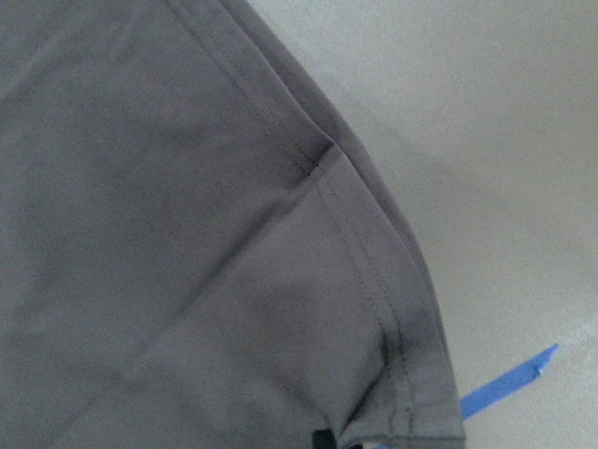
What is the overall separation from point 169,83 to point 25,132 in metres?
0.091

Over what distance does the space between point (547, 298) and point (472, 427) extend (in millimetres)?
73

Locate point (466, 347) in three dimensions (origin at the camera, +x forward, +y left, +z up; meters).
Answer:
(0.212, -0.082, -0.061)

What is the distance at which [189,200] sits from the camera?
0.737 feet

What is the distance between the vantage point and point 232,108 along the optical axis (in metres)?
0.221

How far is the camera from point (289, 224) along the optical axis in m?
0.204

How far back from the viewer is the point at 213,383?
0.205 meters

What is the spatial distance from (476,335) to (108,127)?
220 mm

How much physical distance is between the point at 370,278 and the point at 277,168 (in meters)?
0.070

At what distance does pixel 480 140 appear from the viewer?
0.208 m

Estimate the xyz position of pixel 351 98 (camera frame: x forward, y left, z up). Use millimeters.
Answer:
(216, -26, 62)

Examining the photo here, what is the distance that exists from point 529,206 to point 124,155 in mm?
208

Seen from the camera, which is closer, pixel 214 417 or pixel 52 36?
pixel 214 417

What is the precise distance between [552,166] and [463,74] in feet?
0.199

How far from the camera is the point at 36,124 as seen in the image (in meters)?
0.244

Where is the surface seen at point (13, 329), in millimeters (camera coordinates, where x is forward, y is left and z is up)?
(236, 157, -58)

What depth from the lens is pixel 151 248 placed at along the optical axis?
8.99 inches

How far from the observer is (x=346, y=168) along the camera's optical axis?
204mm

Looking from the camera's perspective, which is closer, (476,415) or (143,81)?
(476,415)

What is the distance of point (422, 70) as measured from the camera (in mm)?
210

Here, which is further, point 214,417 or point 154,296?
point 154,296
